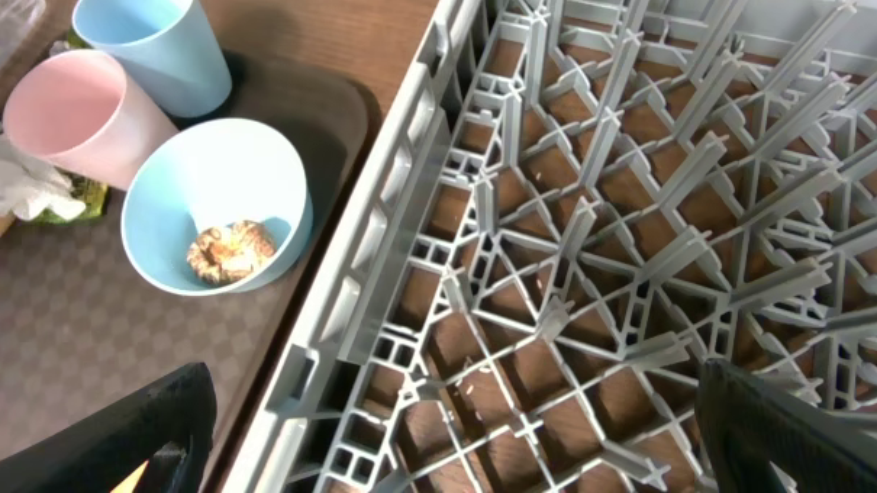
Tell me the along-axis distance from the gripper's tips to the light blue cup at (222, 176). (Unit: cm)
24.3 centimetres.
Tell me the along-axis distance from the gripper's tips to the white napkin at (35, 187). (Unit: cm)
24.0 centimetres.
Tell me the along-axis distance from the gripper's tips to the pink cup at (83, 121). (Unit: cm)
22.9 centimetres.
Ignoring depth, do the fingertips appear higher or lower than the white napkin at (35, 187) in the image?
Lower.
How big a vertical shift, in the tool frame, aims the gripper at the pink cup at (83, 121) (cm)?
1.0 centimetres up.
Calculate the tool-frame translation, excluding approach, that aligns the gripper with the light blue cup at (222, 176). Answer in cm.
16.7 centimetres to the left / 3.2 centimetres down.
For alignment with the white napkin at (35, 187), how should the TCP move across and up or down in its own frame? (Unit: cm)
30.2 centimetres to the left / 3.9 centimetres down.
